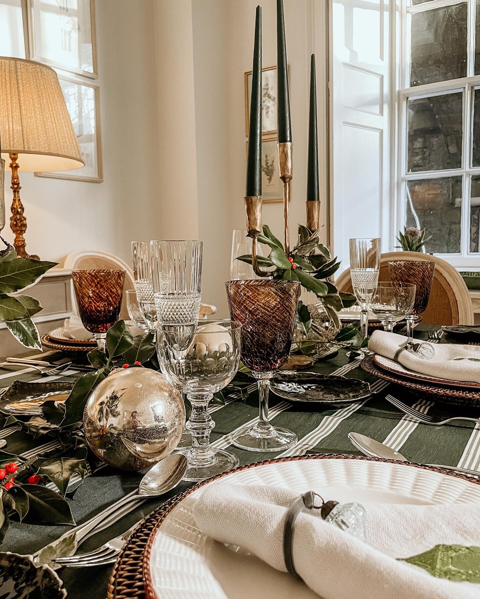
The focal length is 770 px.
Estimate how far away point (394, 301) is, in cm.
99.6
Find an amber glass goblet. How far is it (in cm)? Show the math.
Pixel: (263, 350)
Edges: (263, 280), (263, 450)
Size in the image = 450 − 280 = 170 px
Actual size ≈ 16.5 cm
Distance from the camera = focal length × actual size ÷ size in the image = 770 × 16.5 ÷ 170 = 74.7 cm
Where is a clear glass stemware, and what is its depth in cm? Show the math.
Pixel: (202, 385)
Edges: (198, 321), (206, 477)
Size in the image = √((206 − 198)² + (477 − 321)²) = 156 px
Actual size ≈ 14.0 cm
Distance from the camera = focal length × actual size ÷ size in the image = 770 × 14.0 ÷ 156 = 69.1 cm
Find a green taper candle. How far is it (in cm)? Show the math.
Pixel: (255, 117)
Edges: (254, 194), (257, 6)
Size in the image = √((257 − 254)² + (194 − 6)²) = 188 px
Actual size ≈ 21.5 cm
Distance from the camera = focal length × actual size ÷ size in the image = 770 × 21.5 ÷ 188 = 88.1 cm
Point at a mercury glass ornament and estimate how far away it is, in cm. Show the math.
Pixel: (134, 418)
Edges: (104, 461), (162, 375)
Size in the image = √((162 − 104)² + (461 − 375)²) = 104 px
Actual size ≈ 9.1 cm
Distance from the camera = focal length × actual size ÷ size in the image = 770 × 9.1 ÷ 104 = 67.4 cm
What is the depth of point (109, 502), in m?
0.63
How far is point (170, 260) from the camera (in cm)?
90.9
